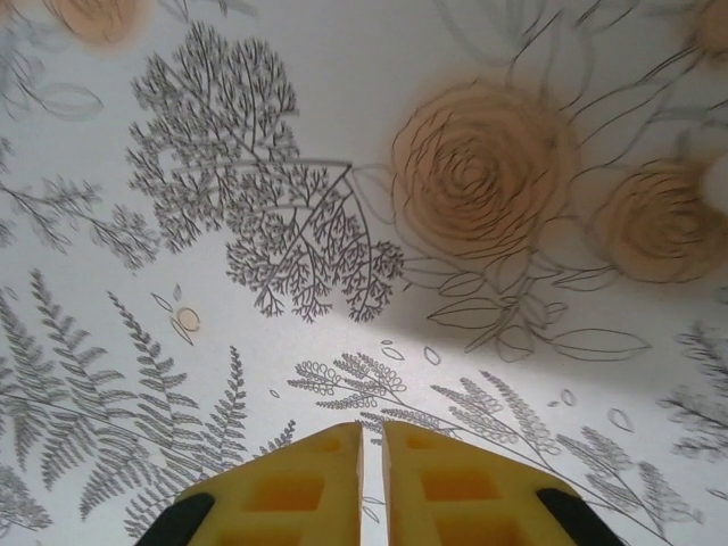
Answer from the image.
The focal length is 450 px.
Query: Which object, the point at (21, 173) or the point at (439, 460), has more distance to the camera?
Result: the point at (21, 173)
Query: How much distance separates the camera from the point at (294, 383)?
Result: 5.1 inches
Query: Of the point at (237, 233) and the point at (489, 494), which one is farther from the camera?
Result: the point at (237, 233)
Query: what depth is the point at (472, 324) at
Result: 4.3 inches
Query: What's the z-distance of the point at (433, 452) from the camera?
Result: 3.0 inches
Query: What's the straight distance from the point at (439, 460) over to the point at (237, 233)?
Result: 3.1 inches
